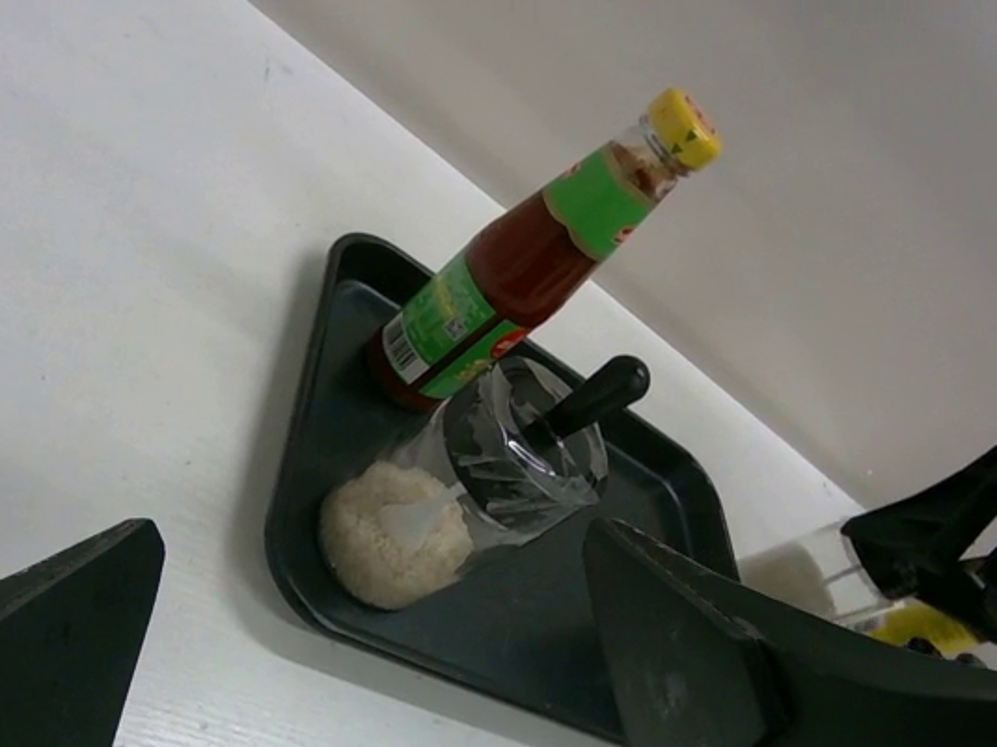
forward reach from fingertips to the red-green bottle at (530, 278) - 18 centimetres
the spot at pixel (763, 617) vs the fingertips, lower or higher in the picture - lower
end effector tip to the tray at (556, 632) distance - 26 centimetres
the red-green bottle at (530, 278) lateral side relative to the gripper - right
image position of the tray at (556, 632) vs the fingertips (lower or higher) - lower
